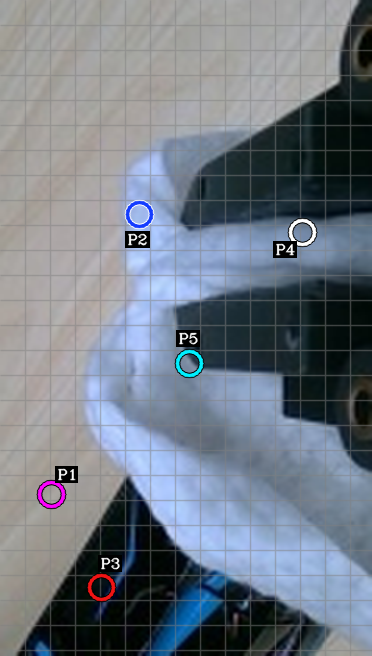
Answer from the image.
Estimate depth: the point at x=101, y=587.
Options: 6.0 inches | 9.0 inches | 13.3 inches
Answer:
6.0 inches
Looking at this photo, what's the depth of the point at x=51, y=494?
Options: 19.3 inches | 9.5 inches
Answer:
9.5 inches
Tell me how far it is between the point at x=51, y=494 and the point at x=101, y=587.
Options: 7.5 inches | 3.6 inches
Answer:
3.6 inches
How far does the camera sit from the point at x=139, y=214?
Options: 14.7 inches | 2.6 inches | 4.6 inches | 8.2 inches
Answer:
4.6 inches
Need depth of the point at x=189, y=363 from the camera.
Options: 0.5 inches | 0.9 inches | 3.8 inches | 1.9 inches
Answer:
3.8 inches
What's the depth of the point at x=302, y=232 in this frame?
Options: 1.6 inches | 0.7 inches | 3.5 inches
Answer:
3.5 inches
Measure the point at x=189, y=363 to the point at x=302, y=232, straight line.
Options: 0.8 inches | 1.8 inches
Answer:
0.8 inches
